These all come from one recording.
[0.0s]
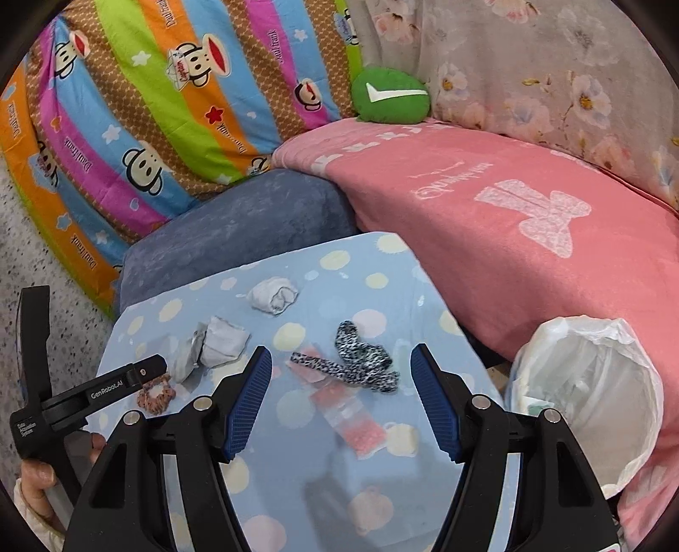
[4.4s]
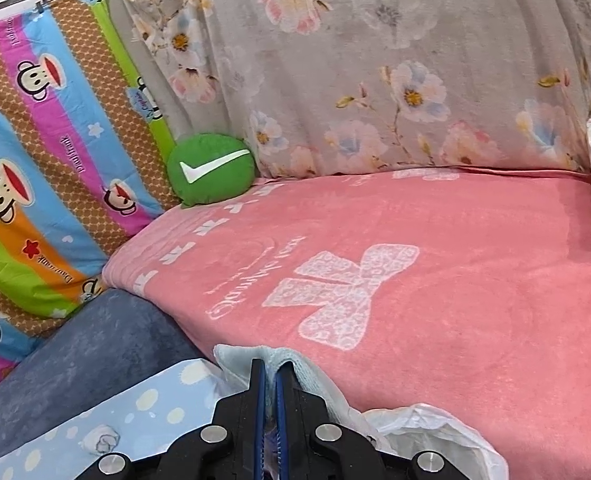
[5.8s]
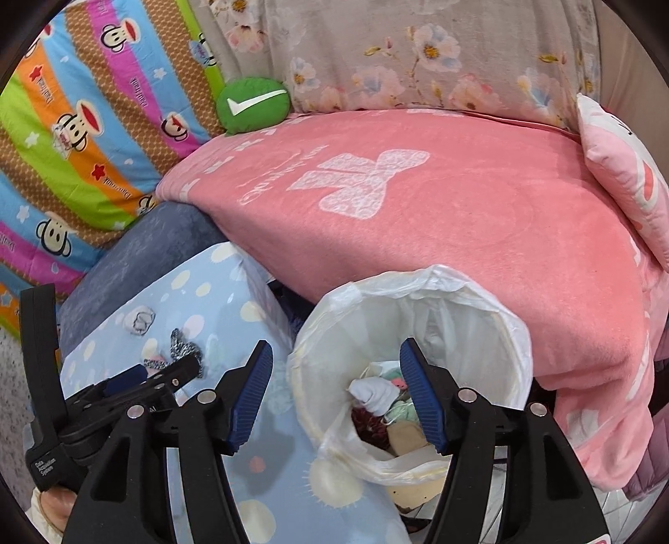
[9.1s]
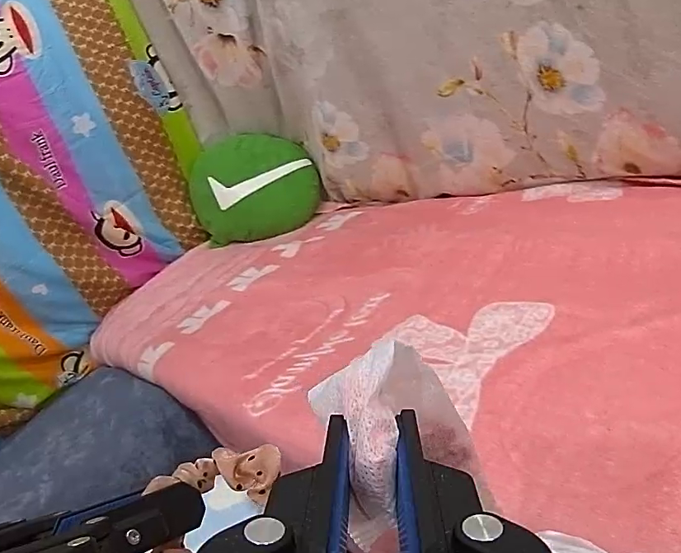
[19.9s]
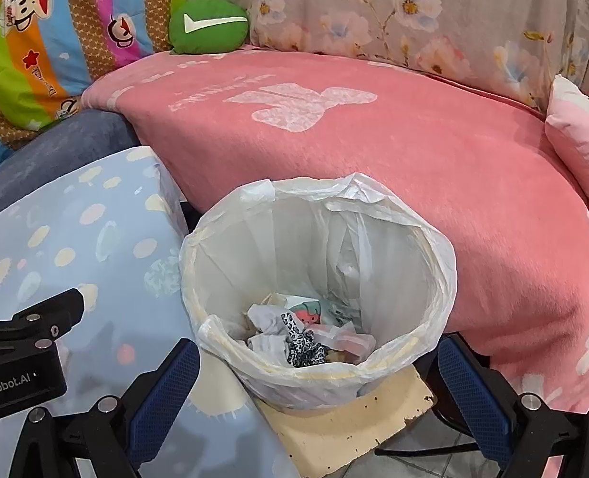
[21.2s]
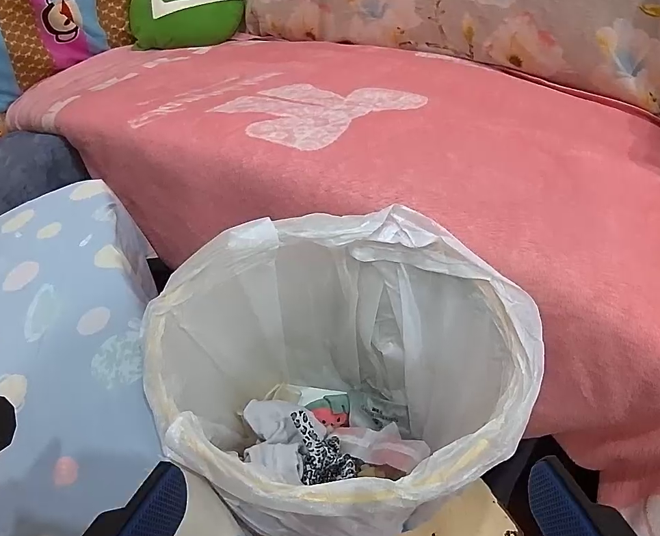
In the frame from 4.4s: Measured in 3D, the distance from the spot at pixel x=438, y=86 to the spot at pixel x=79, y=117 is 1122 mm.
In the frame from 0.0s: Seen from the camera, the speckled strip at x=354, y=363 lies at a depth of 281 mm.
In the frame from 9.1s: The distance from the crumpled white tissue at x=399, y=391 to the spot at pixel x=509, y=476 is 348 mm.
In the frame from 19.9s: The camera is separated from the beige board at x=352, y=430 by 362 mm.
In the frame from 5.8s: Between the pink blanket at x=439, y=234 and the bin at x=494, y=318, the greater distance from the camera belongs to the pink blanket.
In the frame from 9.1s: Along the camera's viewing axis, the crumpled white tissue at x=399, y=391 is 131 mm out.
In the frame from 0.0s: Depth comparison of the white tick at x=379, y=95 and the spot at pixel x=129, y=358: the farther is the white tick at x=379, y=95.
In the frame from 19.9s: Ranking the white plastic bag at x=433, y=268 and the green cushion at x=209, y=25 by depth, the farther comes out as the green cushion.
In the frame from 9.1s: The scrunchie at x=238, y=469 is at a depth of 183 mm.
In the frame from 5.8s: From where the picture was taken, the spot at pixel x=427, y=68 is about 577 mm away.
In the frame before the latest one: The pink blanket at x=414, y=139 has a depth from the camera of 411 mm.
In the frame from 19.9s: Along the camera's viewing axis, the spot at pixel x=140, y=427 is 62 mm out.
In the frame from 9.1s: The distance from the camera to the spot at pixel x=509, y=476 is 415 mm.
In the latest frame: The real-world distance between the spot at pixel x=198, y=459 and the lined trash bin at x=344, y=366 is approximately 262 mm.
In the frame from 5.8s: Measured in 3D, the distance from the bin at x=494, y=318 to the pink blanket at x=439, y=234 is 134 mm.
